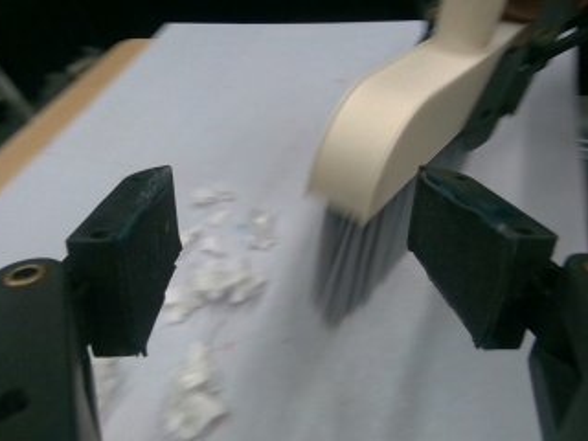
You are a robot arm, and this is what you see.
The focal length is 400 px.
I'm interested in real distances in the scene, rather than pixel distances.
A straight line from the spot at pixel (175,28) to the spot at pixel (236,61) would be 6.3 inches long.
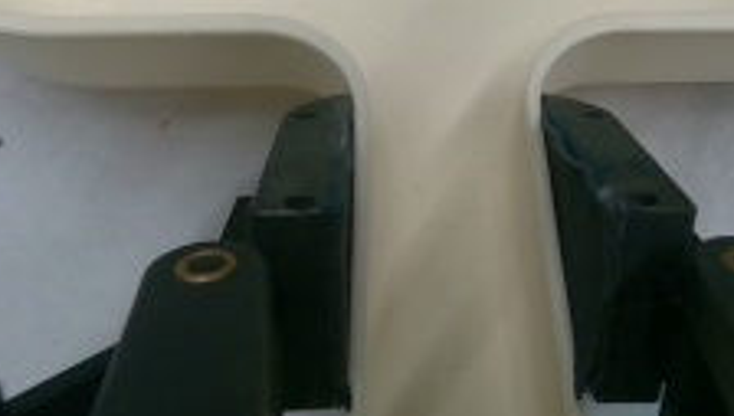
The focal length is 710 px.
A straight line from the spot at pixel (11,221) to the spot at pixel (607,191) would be 4.0 inches long.
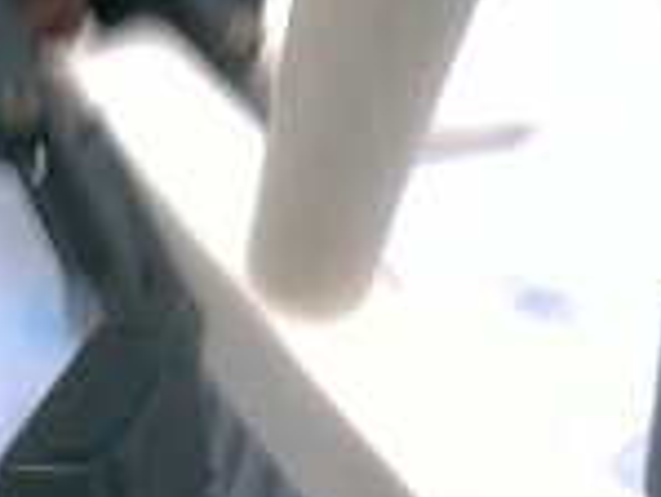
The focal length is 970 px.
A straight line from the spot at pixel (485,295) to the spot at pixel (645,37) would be 9.7 inches long.
